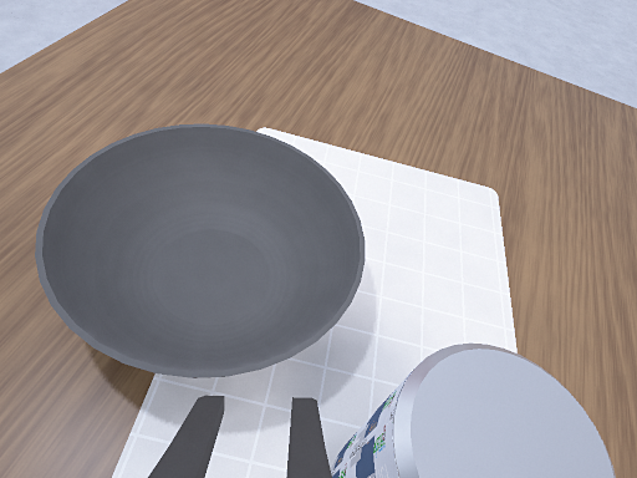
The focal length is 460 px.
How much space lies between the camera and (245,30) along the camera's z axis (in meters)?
0.473

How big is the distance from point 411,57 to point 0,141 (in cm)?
39.8

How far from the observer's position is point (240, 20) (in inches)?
19.05

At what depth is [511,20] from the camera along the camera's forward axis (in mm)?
2203

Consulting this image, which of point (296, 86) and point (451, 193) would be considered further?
point (296, 86)

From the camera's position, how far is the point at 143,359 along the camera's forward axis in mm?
210

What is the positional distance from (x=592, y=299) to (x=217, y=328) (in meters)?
0.271

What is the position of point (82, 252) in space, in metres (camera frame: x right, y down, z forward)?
(-0.127, 0.007, 0.246)

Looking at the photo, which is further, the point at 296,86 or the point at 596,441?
the point at 296,86

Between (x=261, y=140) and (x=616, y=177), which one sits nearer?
(x=261, y=140)

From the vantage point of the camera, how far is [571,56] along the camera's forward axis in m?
2.082

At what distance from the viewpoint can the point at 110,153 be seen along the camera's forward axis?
0.265 m

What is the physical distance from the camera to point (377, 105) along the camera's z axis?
1.432ft

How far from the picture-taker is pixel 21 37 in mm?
1393

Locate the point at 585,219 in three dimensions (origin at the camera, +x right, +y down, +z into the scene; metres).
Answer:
(0.229, -0.017, 0.391)

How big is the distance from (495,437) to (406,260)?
18.7cm

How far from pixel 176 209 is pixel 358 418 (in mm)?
172
